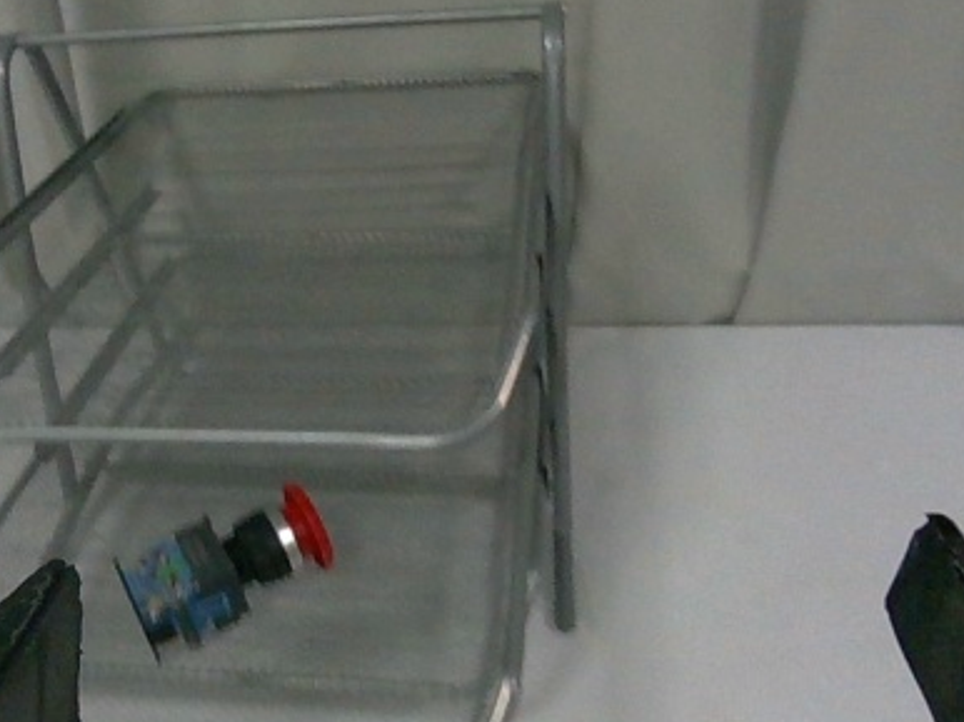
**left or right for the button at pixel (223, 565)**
left

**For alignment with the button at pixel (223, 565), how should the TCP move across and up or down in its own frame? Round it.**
left 0.06 metres; down 0.19 metres

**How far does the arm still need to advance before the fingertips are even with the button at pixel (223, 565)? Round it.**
0.21 metres

